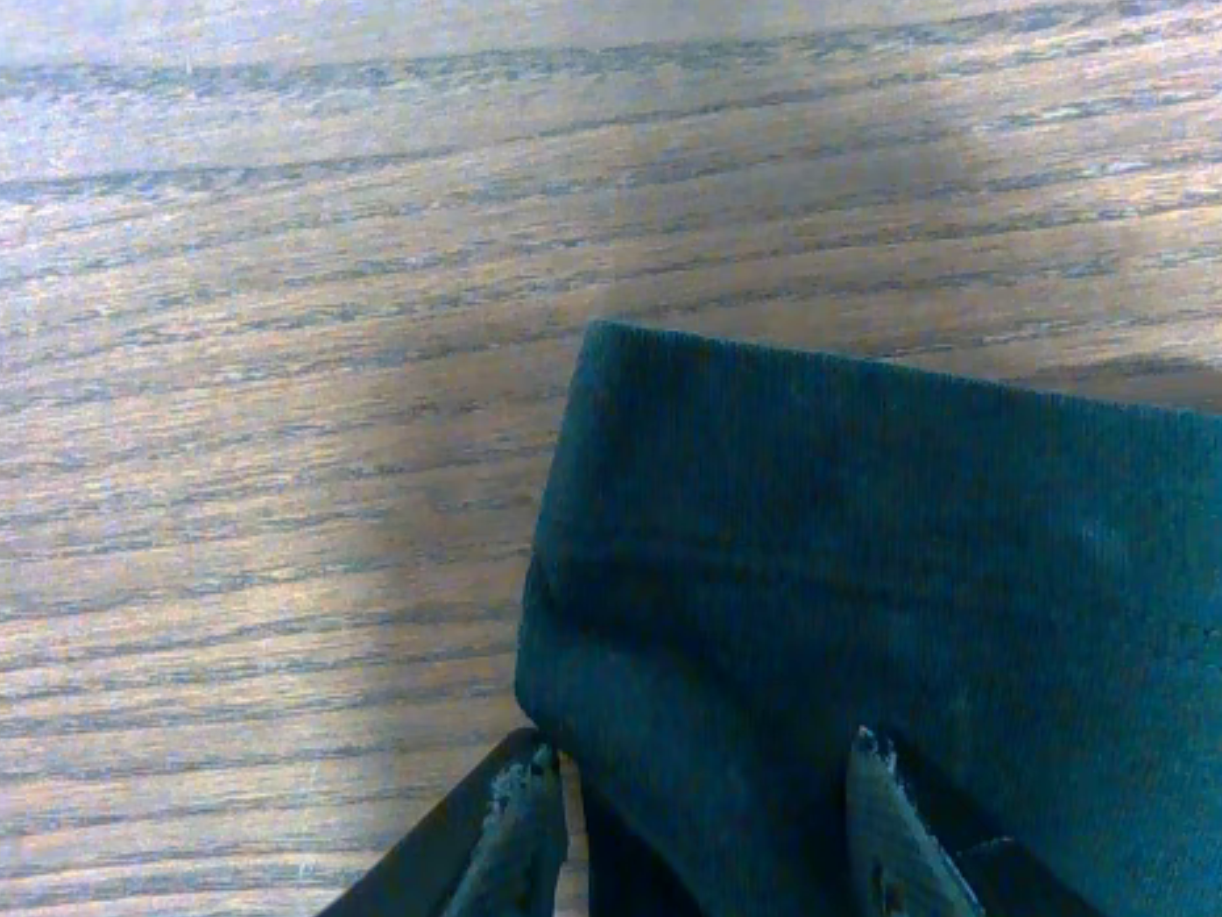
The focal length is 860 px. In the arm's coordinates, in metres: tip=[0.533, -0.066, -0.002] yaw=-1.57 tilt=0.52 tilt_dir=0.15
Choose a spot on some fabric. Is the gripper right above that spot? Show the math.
Fabric: at (1176, 616)
Spot straight below the gripper: (697, 770)
Gap right in the picture ≈ 0.053 m
Gap up in the picture ≈ 0.018 m
Picture right, in the arm's axes = (cos(yaw), sin(yaw)) = (cos(-1.57), sin(-1.57)) = (0.001, -1.000)
Picture up, in the arm's axes = (-sin(yaw), cos(yaw)) = (1.000, 0.001)
Move = gap right × picture right + gap up × picture up = 0.053 × (0.001, -1.000) + 0.018 × (1.000, 0.001) = (0.018, -0.053) m
Target = tip + move = (0.533, -0.066) + (0.018, -0.053) = (0.551, -0.119) m
Distance to move = √(0.018² + (-0.053)²) = 0.056 m
Lined up (within 0.02 m)? 0.056 ≥ 0.02, so no
